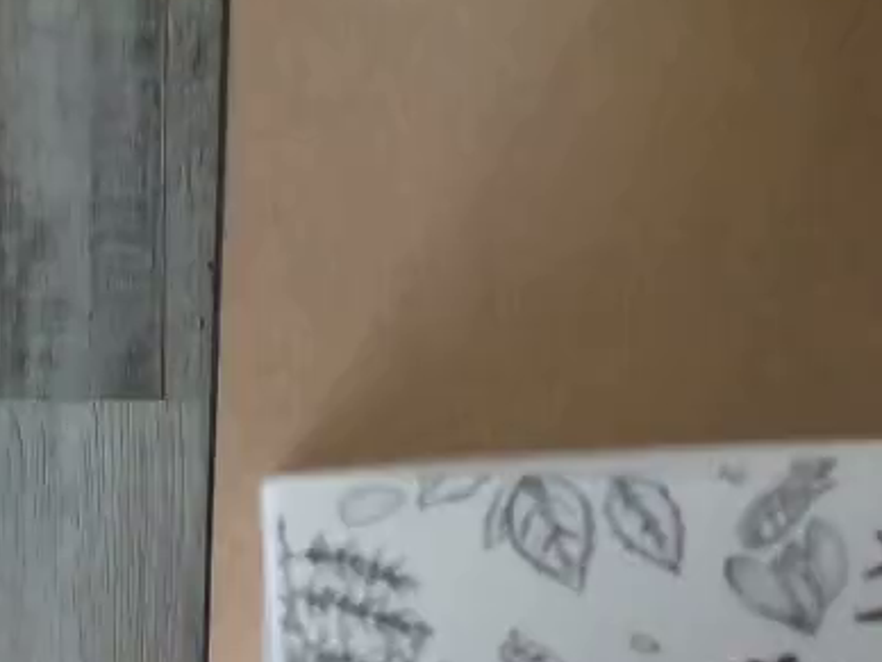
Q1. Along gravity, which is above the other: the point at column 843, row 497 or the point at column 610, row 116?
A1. The point at column 843, row 497.

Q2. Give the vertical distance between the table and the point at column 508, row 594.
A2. 0.183 meters.

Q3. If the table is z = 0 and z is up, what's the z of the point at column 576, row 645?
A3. 0.184 meters.

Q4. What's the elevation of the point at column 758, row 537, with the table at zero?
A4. 0.184 meters.

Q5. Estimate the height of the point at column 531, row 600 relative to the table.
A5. 0.183 meters.

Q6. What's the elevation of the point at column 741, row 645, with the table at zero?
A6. 0.184 meters.

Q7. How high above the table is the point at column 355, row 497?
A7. 0.181 meters.

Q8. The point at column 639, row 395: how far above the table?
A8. 0.000 meters.

